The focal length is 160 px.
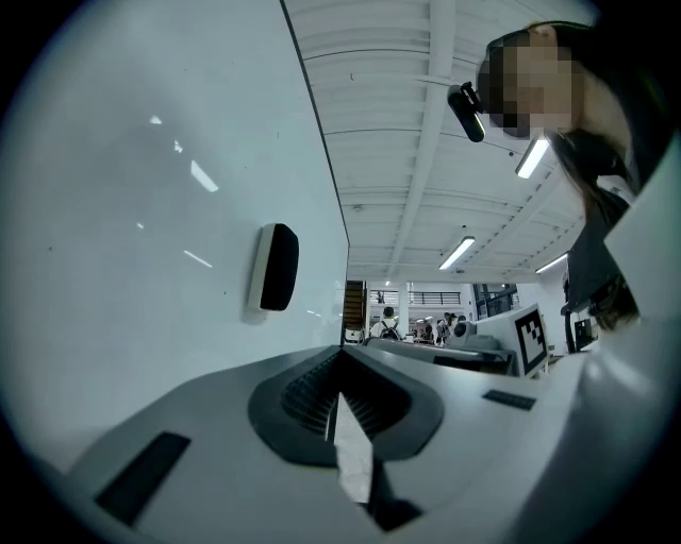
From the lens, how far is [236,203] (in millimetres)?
154

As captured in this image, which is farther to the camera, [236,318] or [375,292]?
[375,292]

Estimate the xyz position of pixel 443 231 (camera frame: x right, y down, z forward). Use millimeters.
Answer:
(1811, -707, 2540)

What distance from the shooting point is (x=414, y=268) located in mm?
4013

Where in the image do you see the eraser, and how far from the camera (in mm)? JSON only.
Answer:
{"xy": [278, 266], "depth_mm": 194}

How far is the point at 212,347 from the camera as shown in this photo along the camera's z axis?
0.122 m

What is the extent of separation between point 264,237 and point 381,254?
3.506 m

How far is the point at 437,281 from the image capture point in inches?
158.41

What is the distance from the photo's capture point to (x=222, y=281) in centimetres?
14.2

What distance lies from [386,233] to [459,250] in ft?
4.680

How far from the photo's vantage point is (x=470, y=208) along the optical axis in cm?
196.7

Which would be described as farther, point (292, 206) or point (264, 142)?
point (292, 206)

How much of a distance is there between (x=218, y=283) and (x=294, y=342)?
20.5 centimetres

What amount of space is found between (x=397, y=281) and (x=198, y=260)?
177.86 inches

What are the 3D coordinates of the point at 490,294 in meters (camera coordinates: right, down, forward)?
(5.297, 0.865, 4.490)

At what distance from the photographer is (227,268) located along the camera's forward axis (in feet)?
0.482

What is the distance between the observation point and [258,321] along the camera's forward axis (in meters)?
0.194
